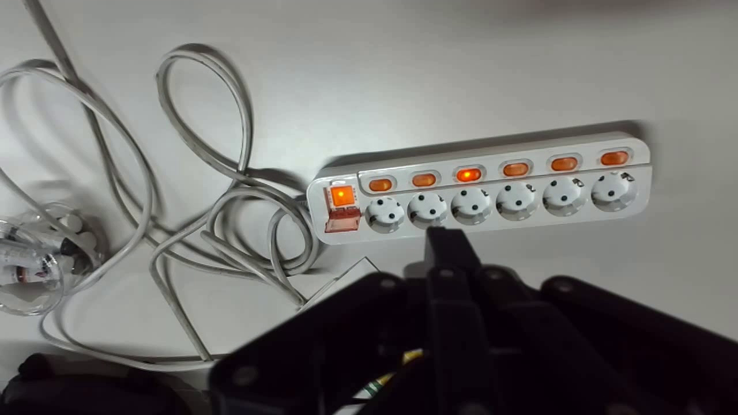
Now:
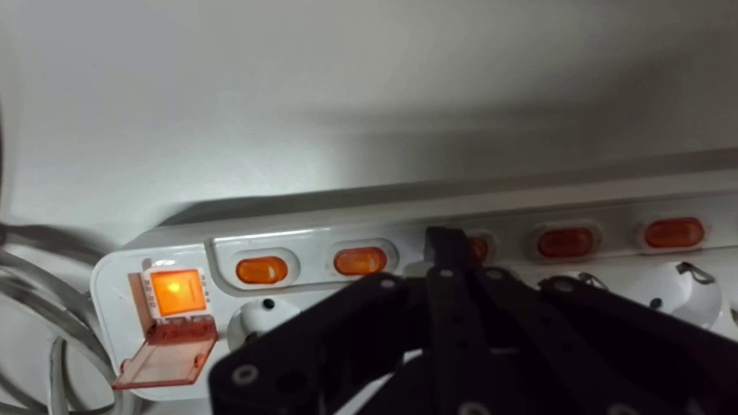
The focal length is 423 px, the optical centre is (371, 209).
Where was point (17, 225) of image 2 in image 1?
[257, 168]
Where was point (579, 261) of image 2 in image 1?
[522, 178]
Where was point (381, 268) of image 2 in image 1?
[433, 183]
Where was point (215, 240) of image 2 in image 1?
[359, 172]
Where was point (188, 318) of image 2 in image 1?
[345, 208]
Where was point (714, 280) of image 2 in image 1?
[584, 185]
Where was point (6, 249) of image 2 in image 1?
[254, 179]
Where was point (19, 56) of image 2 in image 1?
[264, 89]
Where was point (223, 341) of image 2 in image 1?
[363, 217]
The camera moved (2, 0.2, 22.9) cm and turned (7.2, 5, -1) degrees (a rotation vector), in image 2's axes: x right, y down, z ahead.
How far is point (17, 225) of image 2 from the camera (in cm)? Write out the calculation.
In image 1: (257, 168)
Lens distortion: small
Without the rotation = (257, 168) rotated by (-7.2, -5, 1) degrees = (217, 219)
Parallax in x = 217 - 17 = 200 px
Pixels from centre = 217 - 371 = -154 px
Depth = (focal length * move right - pixels from centre * move ahead) / parallax = (423 * 2 - (-154) * 22.9) / 200 = (846 - (-3526.6)) / 200 = 4372.6 / 200 = 21.9 cm
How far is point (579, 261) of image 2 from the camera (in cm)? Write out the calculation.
In image 1: (522, 178)
Lens distortion: small
Without the rotation = (522, 178) rotated by (-7.2, -5, 1) degrees = (481, 234)
Parallax in x = 481 - 579 = -98 px
Pixels from centre = 481 - 371 = 110 px
Depth = (focal length * move right - pixels from centre * move ahead) / parallax = (423 * 2 - 110 * 22.9) / (-98) = (846 - 2519) / (-98) = -1673 / (-98) = 17.1 cm
